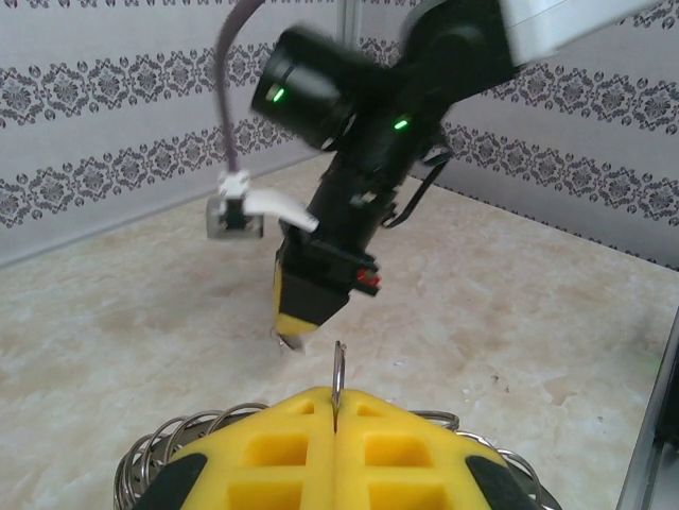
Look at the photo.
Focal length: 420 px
Q1. What's the 3D distance the point at (193, 143) to the point at (112, 466)?
A1. 22.3 inches

Q2. Estimate the real-world distance between the point at (657, 483) and the point at (123, 412).
A2. 18.8 inches

Q3. From where this photo was taken, how far away is the point at (112, 466)?
A3. 13.7 inches

Q4. Note to self: check how much farther the point at (68, 258) is from the camera than the point at (657, 483).
A4. 9.3 inches

